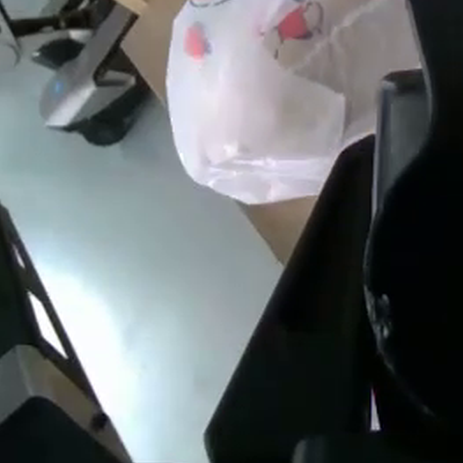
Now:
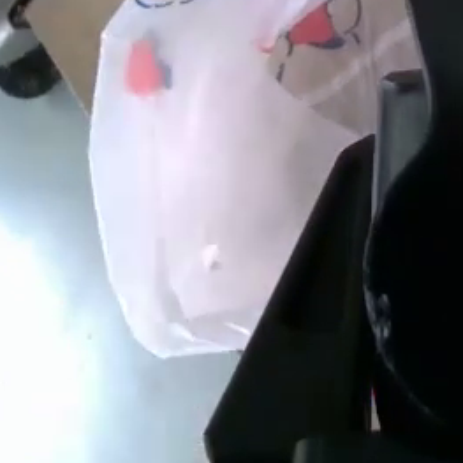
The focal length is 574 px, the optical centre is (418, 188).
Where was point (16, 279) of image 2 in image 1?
[93, 298]
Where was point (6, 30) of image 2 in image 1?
[91, 88]
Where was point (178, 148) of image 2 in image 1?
[214, 88]
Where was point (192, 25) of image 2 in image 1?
[220, 18]
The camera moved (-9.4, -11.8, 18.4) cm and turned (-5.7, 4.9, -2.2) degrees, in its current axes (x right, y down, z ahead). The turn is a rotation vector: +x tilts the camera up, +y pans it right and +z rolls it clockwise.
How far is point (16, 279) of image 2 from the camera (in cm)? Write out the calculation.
Same point in image 1: (93, 298)
Lens distortion: small
Corrected for the turn = (93, 298) rotated by (5.7, -4.9, 2.2) degrees = (27, 230)
Parallax in y = 230 − 279 = -49 px
Pixels from centre = 230 − 188 = 42 px
Depth = (focal length × move down − pixels from centre × move ahead) / parallax = (574 × (-11.8) − 42 × 18.4) / (-49) = (-6773.2 − 772.8) / (-49) = -7546 / (-49) = 154.0 cm
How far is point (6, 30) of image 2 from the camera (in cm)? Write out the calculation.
Same point in image 1: (91, 88)
Lens distortion: too large to triangulate
Depth by eye ≈ 145.3 cm
